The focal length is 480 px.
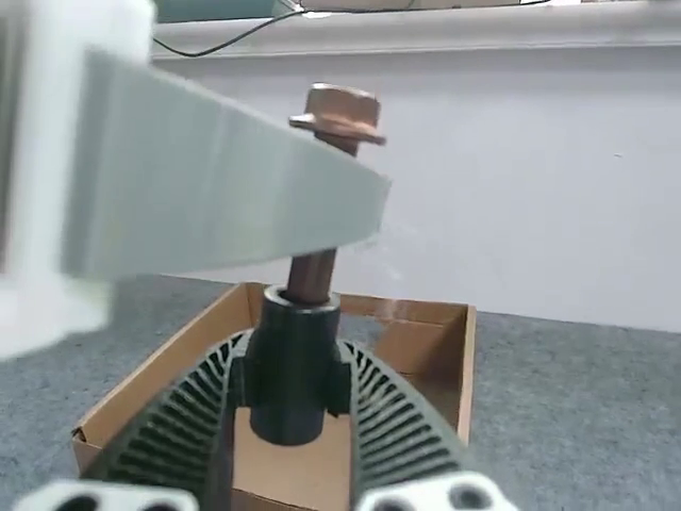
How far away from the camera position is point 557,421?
35.2cm

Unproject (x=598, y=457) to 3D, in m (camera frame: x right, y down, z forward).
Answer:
(0.164, 0.133, 0.317)

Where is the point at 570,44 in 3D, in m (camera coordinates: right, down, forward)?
(0.166, -0.158, 0.361)

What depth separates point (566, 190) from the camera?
1.385 feet

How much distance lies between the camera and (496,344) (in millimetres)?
452

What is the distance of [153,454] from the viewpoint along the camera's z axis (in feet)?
0.272

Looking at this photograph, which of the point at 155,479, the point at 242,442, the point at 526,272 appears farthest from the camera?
the point at 526,272

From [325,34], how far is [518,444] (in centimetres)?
35.3

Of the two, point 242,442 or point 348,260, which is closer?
point 242,442

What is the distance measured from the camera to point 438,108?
1.389ft

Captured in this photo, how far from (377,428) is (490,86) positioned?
37.8 cm

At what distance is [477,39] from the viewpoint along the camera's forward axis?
1.230 feet

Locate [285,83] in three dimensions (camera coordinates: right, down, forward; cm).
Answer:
(-6.0, -16.1, 45.1)

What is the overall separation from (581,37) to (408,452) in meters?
0.372

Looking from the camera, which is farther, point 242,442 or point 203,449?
point 242,442

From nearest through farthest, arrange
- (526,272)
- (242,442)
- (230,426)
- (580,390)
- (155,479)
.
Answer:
(155,479)
(230,426)
(242,442)
(580,390)
(526,272)

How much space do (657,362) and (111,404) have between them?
430mm

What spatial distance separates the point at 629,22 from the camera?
352mm

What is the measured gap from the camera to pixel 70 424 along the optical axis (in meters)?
0.350

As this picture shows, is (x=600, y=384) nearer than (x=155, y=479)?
No

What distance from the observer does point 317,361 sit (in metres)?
0.112

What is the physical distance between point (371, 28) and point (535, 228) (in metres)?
0.227

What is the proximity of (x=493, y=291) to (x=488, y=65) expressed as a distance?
20.8 centimetres
